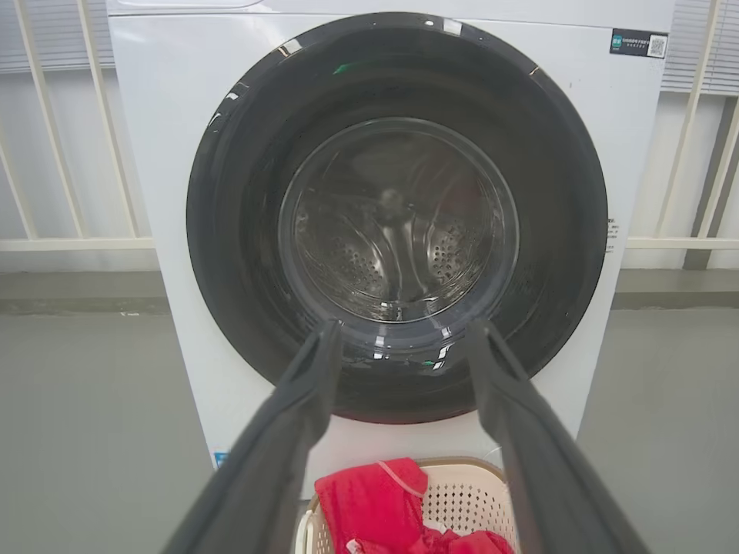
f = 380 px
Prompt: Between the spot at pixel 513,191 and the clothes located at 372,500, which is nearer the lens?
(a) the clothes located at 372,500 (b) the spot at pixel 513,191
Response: (b)

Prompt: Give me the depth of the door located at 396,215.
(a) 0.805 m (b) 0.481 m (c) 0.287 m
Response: (b)

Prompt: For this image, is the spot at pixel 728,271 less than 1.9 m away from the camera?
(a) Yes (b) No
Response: (a)

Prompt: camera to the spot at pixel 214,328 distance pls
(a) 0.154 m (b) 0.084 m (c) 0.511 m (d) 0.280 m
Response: (c)

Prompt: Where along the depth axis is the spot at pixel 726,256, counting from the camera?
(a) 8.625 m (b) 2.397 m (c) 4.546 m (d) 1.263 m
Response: (d)

